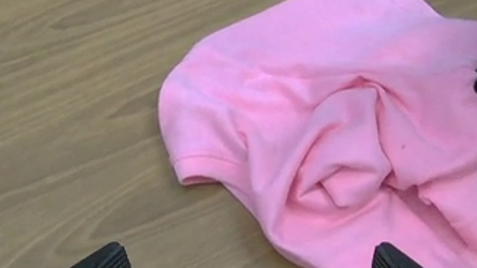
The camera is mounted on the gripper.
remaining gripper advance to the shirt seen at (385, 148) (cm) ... 16
